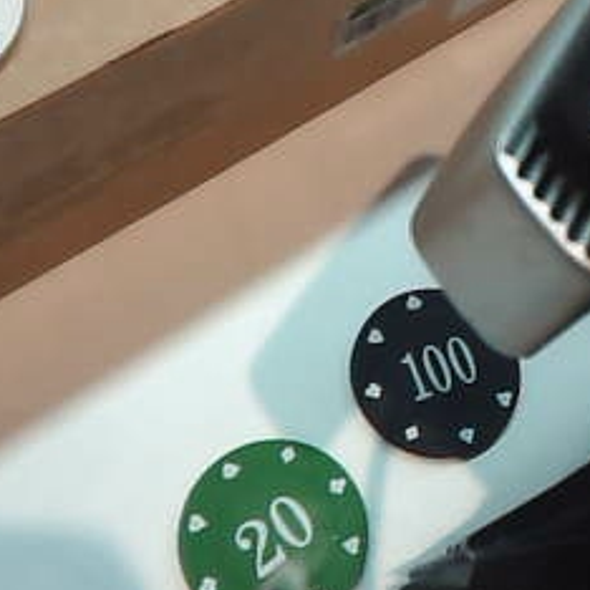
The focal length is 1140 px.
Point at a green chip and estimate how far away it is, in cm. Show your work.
Position in the image: (276, 510)
Endpoints: (177, 534), (366, 528)
Apparent size = √((366 - 177)² + (534 - 528)²) = 189 px
Physical size ≈ 3.8 cm
Depth = focal length × physical size / apparent size = 1140 × 3.8 / 189 = 22.9 cm
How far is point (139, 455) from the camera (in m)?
0.237
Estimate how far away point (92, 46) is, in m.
0.200
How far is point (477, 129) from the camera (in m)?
0.144
